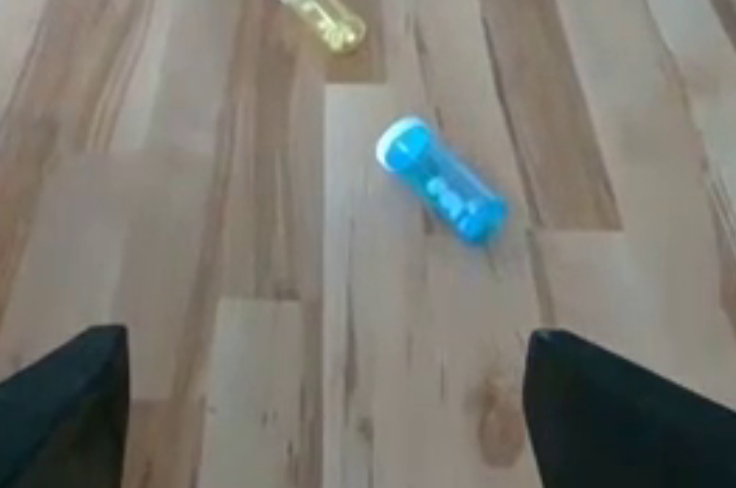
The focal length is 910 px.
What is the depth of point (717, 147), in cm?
44.0
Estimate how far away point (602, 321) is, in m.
0.371
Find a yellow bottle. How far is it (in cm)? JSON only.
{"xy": [318, 7], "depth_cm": 50.5}
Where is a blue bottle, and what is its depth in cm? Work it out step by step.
Position in the image: (445, 180)
Edges: (389, 127), (498, 236)
Span in the image = √((498 − 389)² + (236 − 127)²) = 154 px
True span ≈ 7.0 cm
Depth = focal length × true span / span in the image = 910 × 7.0 / 154 = 41.4 cm
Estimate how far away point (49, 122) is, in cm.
46.7
